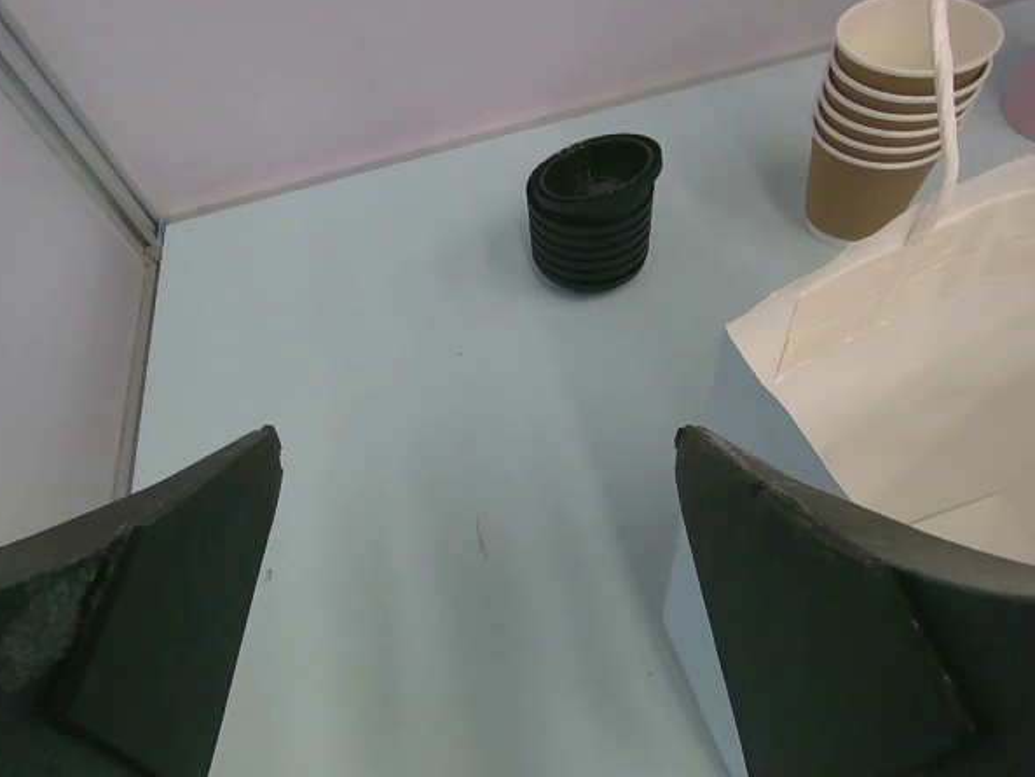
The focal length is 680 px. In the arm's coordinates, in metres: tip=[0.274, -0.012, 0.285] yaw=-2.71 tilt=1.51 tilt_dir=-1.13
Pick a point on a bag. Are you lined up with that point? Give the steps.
Bag: at (878, 379)
Where the gripper would land if lowered straight down: (570, 689)
Error right in the picture ≈ 0.136 m
Error up in the picture ≈ 0.074 m
Picture right, in the arm's axes = (cos(yaw), sin(yaw)) = (cos(-2.71), sin(-2.71)) = (-0.908, -0.418)
Picture up, in the arm's axes = (-sin(yaw), cos(yaw)) = (0.418, -0.908)
Move = error right · picture right + error up · picture up = 0.136 · (-0.908, -0.418) + 0.074 · (0.418, -0.908) = (-0.093, -0.124) m
Target = tip + move = (0.274, -0.012) + (-0.093, -0.124) = (0.181, -0.136) m
Length of the move = √((-0.093)² + (-0.124)²) = 0.155 m
Lined up (within 0.02 m)? 0.155 ≥ 0.02, so no
